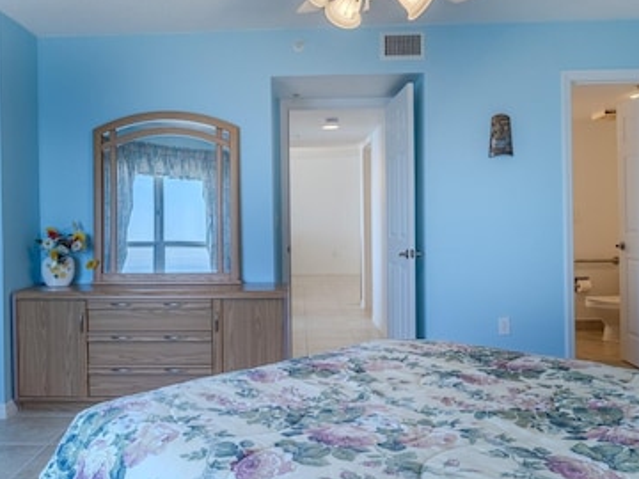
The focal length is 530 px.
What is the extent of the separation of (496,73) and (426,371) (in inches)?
101

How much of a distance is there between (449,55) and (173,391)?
2.94m

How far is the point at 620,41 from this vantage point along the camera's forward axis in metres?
3.59

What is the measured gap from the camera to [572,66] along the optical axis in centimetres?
358

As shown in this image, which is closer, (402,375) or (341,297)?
(402,375)

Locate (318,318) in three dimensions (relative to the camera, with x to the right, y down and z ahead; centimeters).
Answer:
(-3, 91, 620)

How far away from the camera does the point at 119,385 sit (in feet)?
10.4

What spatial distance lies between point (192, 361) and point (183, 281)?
607mm

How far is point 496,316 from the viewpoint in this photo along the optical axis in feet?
11.9

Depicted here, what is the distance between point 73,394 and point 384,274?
2.83 m

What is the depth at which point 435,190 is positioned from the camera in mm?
3591

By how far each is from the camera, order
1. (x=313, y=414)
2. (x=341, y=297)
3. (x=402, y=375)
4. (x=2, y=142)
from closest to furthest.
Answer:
(x=313, y=414) → (x=402, y=375) → (x=2, y=142) → (x=341, y=297)

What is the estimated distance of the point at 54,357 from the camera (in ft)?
10.3

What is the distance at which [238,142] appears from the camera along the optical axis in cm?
357

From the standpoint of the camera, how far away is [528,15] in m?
3.41

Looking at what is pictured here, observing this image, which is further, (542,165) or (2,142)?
(542,165)

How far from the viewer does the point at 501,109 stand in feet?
11.7

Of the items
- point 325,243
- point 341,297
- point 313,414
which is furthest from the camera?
point 325,243

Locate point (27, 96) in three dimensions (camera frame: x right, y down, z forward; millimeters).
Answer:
(-1926, -941, 3331)

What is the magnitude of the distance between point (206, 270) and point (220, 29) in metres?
1.62

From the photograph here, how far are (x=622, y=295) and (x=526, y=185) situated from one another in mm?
1628

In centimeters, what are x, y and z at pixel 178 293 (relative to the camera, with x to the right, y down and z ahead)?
(-88, 33, 322)

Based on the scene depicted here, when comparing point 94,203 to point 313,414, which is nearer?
point 313,414
